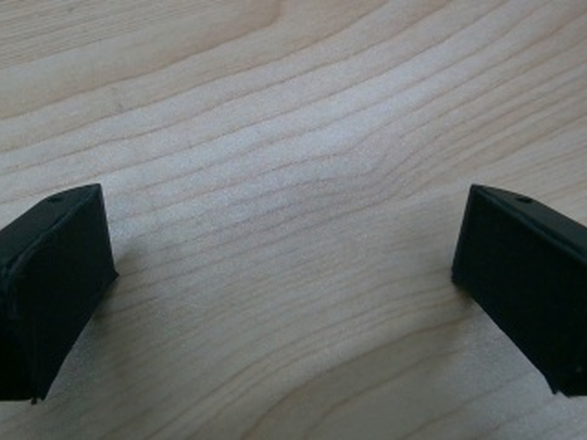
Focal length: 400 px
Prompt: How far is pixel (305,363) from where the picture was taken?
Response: 9.4 cm

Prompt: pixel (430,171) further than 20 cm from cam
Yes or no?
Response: no

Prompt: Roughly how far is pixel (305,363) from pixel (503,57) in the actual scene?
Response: 12.1 cm

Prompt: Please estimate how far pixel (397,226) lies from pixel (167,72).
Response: 8.4 cm

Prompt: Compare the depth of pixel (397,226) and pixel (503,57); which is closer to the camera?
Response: pixel (397,226)

